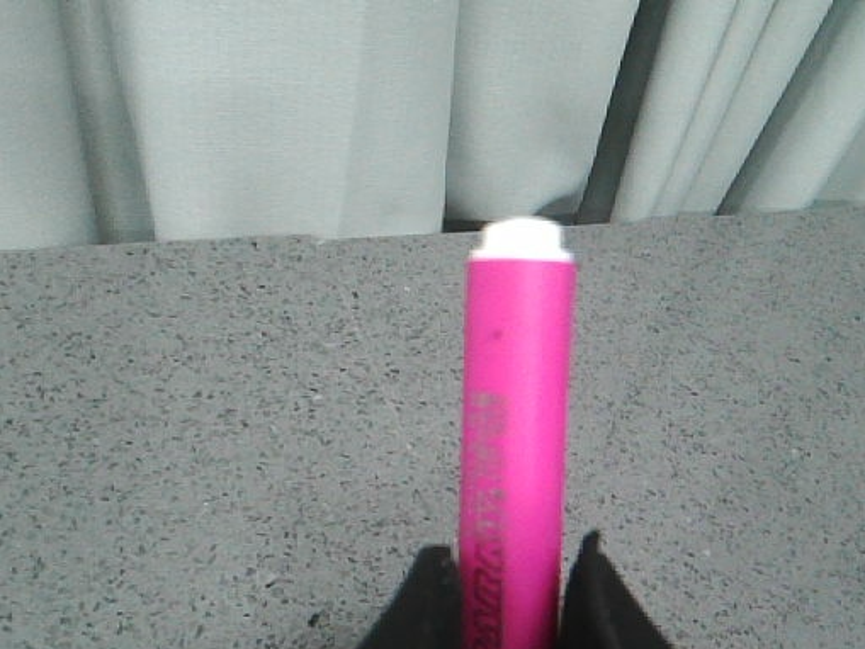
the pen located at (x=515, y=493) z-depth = 0.100 metres
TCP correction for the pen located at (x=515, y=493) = right 0.000 metres, up 0.023 metres
